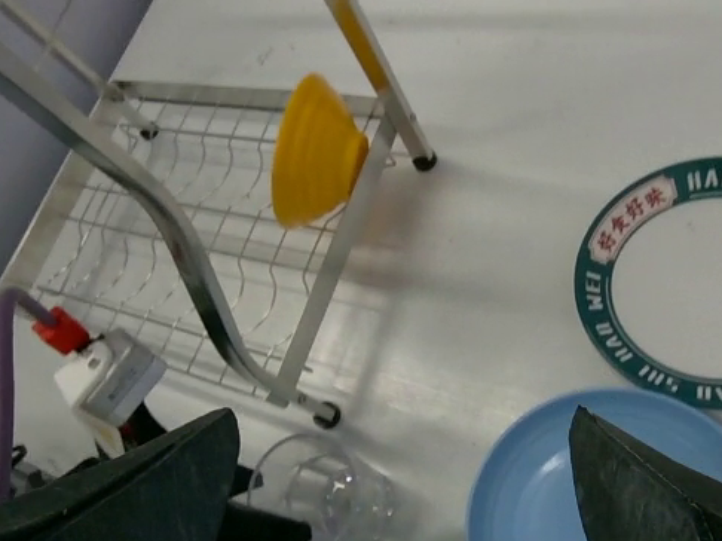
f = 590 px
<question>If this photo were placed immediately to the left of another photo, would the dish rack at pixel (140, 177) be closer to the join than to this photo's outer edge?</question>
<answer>no</answer>
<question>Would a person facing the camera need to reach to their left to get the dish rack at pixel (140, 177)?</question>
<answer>no</answer>
